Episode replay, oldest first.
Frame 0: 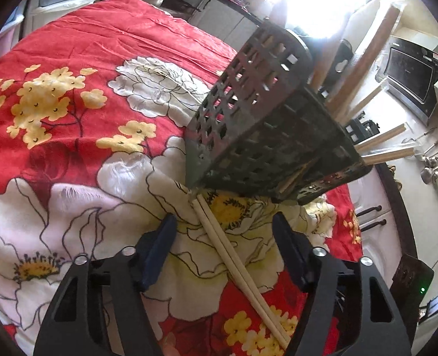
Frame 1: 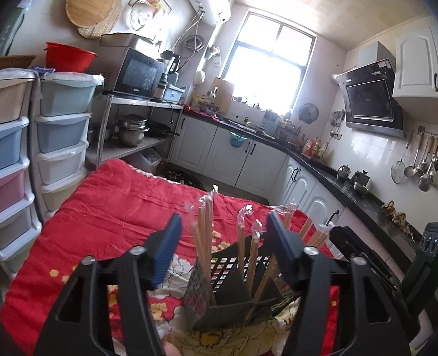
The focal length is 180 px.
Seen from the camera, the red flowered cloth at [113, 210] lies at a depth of 35.5 cm.
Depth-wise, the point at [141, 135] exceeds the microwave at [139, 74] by 36.1 cm.
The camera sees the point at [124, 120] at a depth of 106.7 cm.
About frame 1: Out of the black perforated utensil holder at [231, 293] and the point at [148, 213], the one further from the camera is the point at [148, 213].
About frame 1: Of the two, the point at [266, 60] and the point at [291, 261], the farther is the point at [266, 60].
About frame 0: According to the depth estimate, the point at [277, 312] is 11.8 cm from the camera.
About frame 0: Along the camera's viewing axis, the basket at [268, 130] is 8.2 cm out.
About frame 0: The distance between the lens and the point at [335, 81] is 9.0 cm.
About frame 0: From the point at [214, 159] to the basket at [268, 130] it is 3.6 cm.
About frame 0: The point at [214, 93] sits 12.5 cm from the camera.
